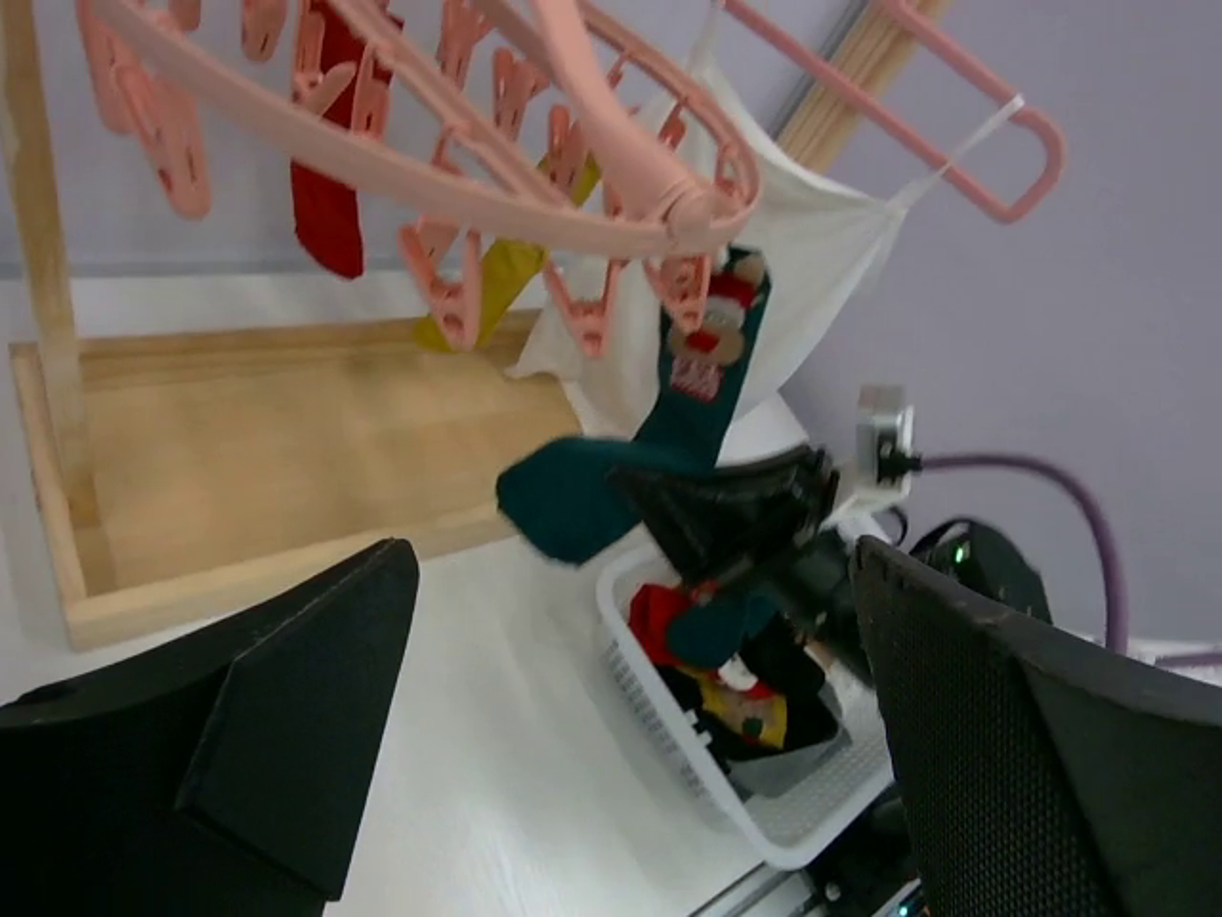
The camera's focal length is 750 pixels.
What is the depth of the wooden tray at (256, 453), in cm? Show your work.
Real size ≈ 47.9 cm
Opposite edges: (38, 499), (551, 381)
Size in pixels = √((551 − 38)² + (499 − 381)²) = 526 px
Depth = focal length × real size ÷ size in pixels = 750 × 47.9 ÷ 526 = 68.3 cm
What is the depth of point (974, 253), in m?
0.831
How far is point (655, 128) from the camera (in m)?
0.592
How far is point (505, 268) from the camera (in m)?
0.680
